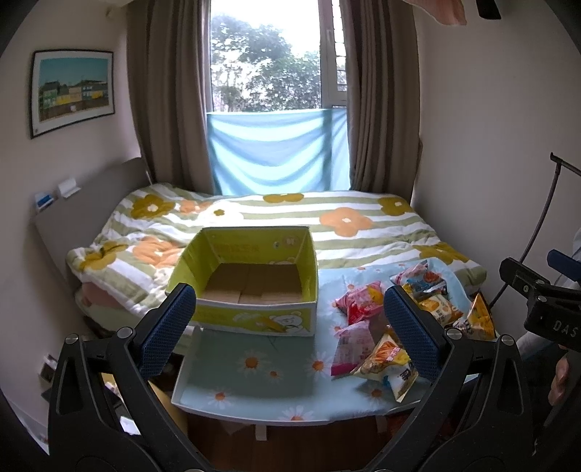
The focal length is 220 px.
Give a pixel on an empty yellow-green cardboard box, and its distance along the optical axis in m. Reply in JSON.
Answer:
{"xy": [254, 291], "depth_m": 0.550}

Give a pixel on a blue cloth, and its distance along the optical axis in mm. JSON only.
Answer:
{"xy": [276, 153], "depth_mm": 1664}

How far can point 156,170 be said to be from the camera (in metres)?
1.482

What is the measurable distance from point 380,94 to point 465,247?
111.4 centimetres

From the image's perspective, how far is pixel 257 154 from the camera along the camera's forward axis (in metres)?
1.669

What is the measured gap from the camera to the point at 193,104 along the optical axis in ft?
4.295

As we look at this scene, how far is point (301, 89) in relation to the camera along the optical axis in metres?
1.473

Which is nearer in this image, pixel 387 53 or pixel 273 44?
pixel 387 53

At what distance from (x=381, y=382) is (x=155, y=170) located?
1.821 meters

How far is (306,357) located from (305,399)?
3.71 inches

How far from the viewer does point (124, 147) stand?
1268 millimetres

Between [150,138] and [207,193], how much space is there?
663mm

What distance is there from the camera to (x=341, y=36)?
122.8 centimetres

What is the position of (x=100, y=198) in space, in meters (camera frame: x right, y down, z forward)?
(-1.168, -0.147, 1.007)

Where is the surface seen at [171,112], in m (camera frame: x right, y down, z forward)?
(-0.882, -0.823, 1.356)

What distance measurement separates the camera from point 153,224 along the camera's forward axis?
110.8cm

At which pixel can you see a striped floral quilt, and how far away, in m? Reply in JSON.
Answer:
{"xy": [290, 218], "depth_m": 1.257}

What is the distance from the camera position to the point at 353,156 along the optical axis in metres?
1.502

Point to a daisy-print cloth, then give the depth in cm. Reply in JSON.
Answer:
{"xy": [254, 367], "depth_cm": 37.1}

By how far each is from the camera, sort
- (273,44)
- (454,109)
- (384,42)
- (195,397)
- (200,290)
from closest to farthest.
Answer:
(195,397), (200,290), (454,109), (384,42), (273,44)

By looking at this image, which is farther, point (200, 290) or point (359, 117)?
point (359, 117)
